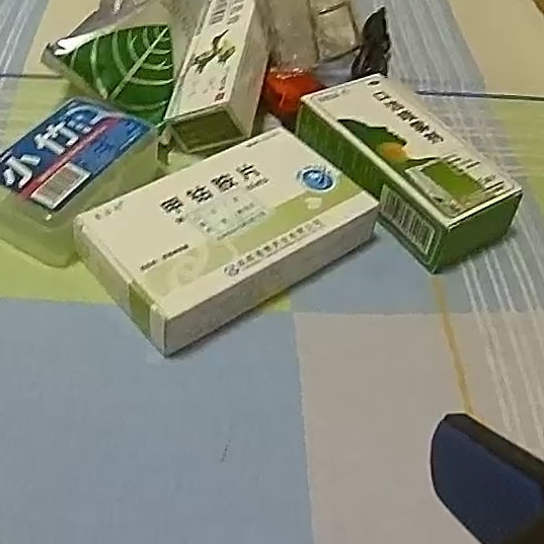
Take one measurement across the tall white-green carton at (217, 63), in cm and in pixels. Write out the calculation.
Physical span ≈ 4.5 cm
Edges: (186, 54), (264, 78)
Span in the image = sqrt((264 - 186)^2 + (78 - 54)^2) = 82 px
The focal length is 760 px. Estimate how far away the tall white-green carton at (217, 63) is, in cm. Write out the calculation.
Depth = focal length * physical span / span in the image = 760 * 4.5 / 82 = 41.7 cm
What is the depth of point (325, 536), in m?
0.26
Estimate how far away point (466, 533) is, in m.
0.26
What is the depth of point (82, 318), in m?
0.32
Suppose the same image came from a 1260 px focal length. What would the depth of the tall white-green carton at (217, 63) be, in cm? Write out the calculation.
Depth = focal length * physical span / span in the image = 1260 * 4.5 / 82 = 69.1 cm
